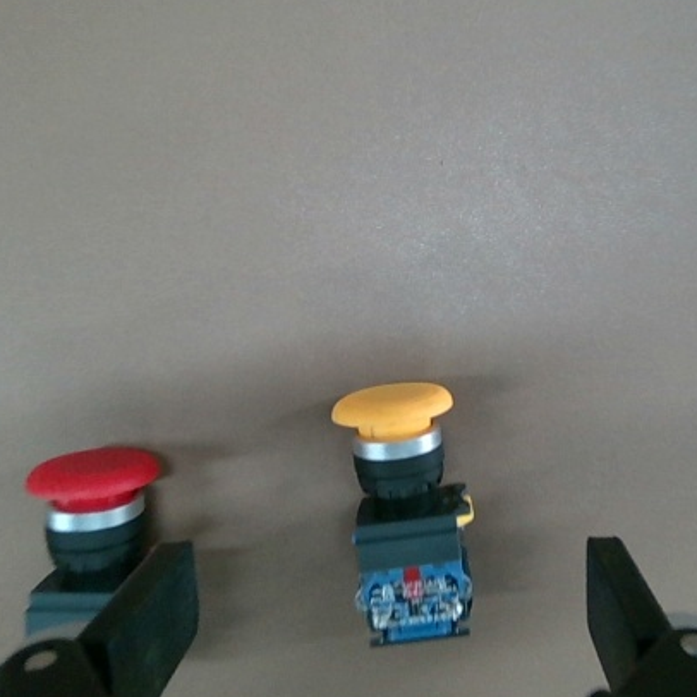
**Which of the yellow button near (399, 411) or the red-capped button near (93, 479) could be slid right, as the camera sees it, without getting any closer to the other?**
the yellow button

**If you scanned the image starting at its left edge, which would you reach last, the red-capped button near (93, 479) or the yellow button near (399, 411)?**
the yellow button

